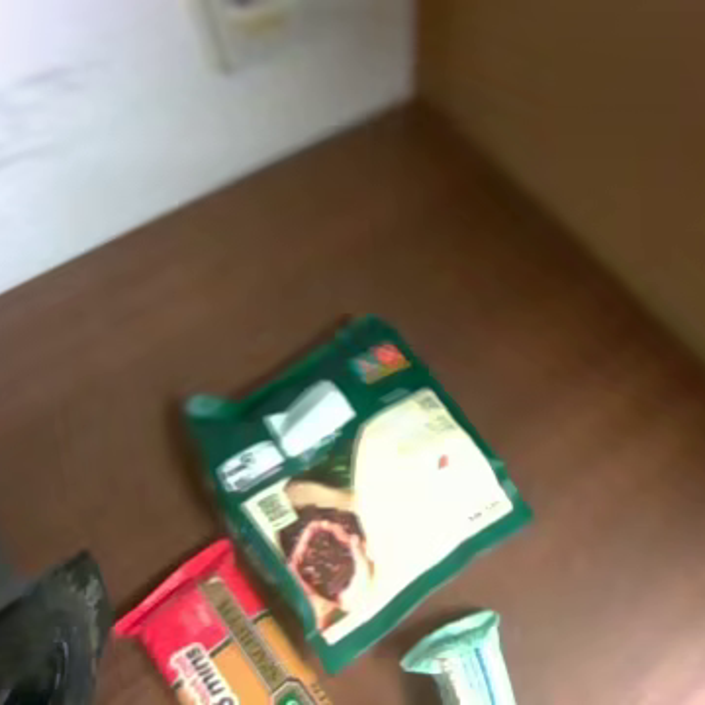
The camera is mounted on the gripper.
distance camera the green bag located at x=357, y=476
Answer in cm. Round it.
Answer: 49 cm
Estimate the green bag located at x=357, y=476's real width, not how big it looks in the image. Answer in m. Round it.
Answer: 0.20 m
